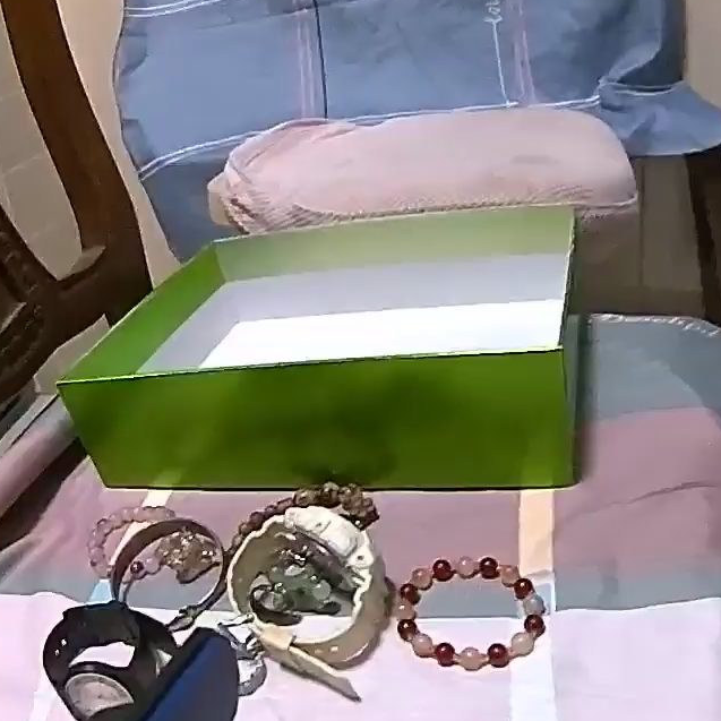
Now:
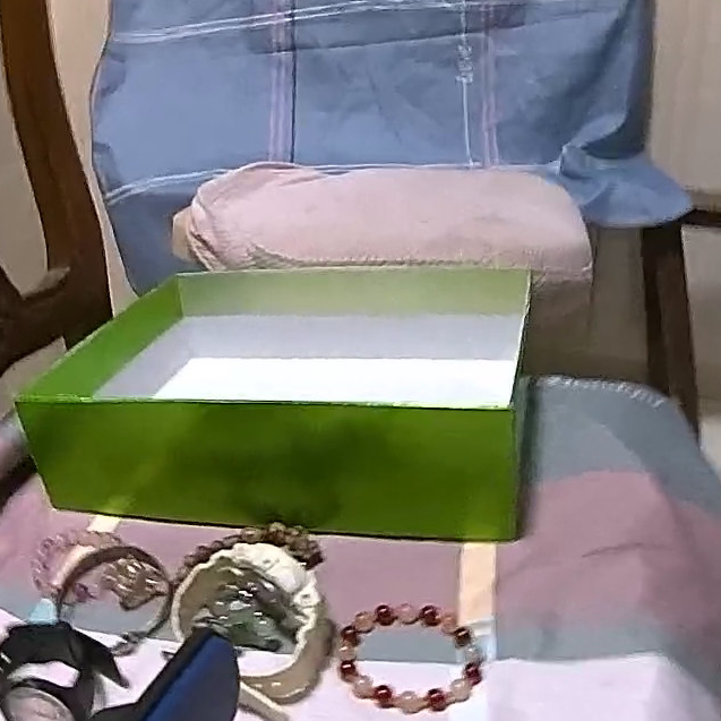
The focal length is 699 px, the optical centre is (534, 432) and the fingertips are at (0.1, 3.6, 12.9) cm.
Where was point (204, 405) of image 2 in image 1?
[249, 371]
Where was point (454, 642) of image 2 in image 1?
[515, 594]
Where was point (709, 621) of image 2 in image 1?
out of view
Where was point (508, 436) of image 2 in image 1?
[560, 378]
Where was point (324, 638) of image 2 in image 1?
[381, 598]
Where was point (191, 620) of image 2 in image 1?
[248, 590]
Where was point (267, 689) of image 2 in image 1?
[325, 655]
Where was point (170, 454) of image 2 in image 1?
[219, 422]
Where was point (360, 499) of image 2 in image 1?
[414, 452]
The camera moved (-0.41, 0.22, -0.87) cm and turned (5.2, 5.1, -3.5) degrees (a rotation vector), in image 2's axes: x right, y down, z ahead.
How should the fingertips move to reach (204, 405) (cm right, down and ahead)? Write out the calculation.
In image 1: (249, 371)
Lens distortion: too large to triangulate
Depth ≈ 29.5 cm
Right of the camera ≈ -15.1 cm
Down from the camera ≈ -1.2 cm
From the fingertips = (right, down, depth) - fingertips = (-15.1, -1.2, 29.5) - (0.1, 3.6, 12.9) = (-15.2, -4.8, 16.6) cm
Between the fingers? no
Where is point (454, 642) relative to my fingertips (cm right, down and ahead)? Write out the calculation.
In image 1: (515, 594)
Lens distortion: too large to triangulate
Depth ≈ 27.4 cm
Right of the camera ≈ -3.2 cm
Down from the camera ≈ 8.5 cm
From the fingertips = (right, down, depth) - fingertips = (-3.2, 8.5, 27.4) - (0.1, 3.6, 12.9) = (-3.3, 4.9, 14.5) cm
Between the fingers? no
